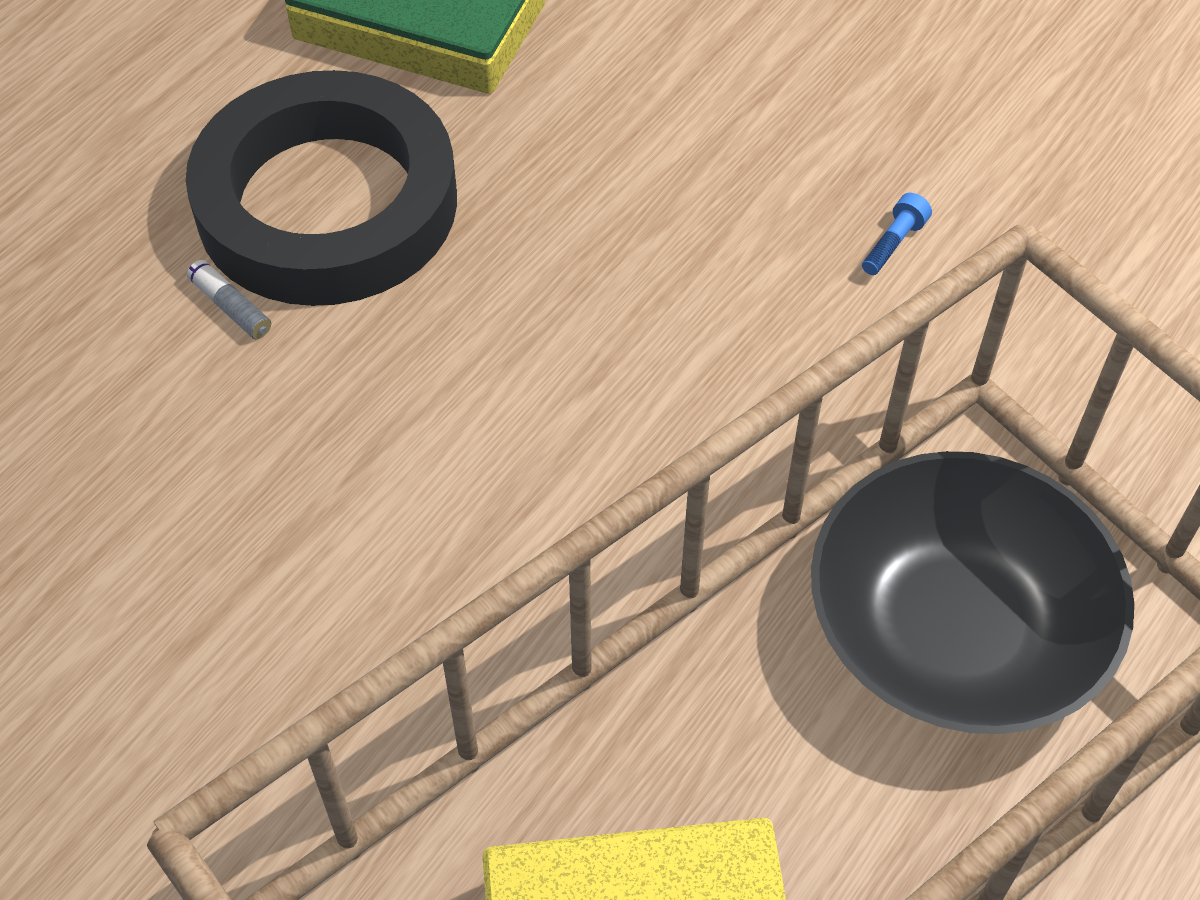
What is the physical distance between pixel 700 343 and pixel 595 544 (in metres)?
0.189

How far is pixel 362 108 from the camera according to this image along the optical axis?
2.467ft

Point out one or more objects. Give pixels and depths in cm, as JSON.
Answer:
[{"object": "bowl", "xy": [972, 592], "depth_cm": 64.1}, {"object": "bolt", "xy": [905, 220], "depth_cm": 73.1}]

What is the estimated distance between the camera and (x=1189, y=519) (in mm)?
619

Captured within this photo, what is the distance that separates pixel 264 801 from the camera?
1.972 feet

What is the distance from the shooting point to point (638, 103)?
0.785 metres

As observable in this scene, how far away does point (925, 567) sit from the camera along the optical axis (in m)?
0.647

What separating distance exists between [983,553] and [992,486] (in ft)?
0.084

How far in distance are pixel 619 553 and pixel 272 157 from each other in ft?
0.833

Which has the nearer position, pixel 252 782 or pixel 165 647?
pixel 252 782

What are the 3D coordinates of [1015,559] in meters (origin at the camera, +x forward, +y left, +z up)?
(0.648, -0.156, -0.041)

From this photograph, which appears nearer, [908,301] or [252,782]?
[252,782]

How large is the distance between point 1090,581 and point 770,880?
172 mm

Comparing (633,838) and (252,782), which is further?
(633,838)

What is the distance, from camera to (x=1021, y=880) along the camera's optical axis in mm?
573

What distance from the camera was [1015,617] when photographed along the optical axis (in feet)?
2.086

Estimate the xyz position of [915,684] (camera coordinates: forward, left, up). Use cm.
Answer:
(61.9, -11.3, -8.4)

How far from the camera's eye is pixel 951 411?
0.678 meters
